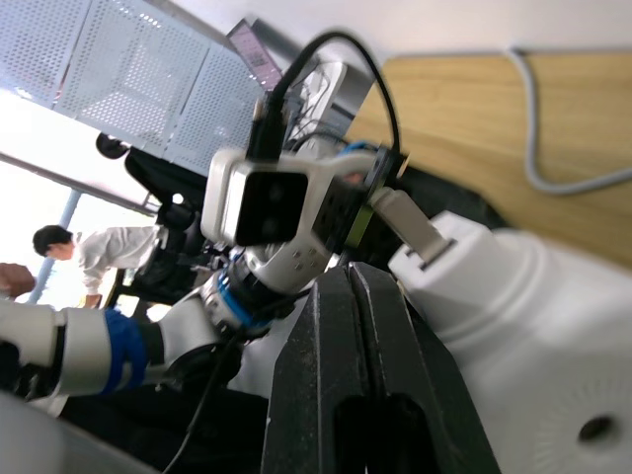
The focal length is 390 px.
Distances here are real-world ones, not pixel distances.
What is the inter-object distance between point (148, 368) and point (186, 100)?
4.254ft

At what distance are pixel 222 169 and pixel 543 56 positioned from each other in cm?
36.4

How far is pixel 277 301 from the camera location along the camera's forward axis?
30.8cm

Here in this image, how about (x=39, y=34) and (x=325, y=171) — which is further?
(x=39, y=34)

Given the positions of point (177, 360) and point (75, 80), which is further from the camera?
point (75, 80)

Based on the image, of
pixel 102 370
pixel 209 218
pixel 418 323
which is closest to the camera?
pixel 418 323

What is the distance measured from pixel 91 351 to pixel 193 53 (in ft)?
4.28

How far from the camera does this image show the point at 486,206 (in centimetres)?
33.9

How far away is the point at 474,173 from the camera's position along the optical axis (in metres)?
0.40

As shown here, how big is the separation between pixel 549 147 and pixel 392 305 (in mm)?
340

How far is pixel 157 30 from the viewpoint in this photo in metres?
1.26

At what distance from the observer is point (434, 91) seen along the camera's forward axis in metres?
0.51

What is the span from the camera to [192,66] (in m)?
1.33

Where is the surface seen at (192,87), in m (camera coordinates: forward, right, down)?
(1.366, -0.449, -0.539)

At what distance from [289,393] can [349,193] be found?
137 millimetres

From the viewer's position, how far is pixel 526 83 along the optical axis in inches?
14.76

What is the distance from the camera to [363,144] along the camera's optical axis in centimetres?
24.7

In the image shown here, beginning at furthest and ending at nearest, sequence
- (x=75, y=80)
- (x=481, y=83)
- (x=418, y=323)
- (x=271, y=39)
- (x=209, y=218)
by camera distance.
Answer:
(x=75, y=80)
(x=271, y=39)
(x=481, y=83)
(x=209, y=218)
(x=418, y=323)

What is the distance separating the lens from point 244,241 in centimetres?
18.7

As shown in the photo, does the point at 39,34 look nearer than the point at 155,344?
No

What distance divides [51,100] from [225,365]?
138.4 cm

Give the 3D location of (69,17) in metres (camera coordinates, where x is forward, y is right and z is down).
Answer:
(1.180, -0.775, -0.691)

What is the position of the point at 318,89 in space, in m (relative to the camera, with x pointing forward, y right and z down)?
(0.883, 0.003, -0.342)
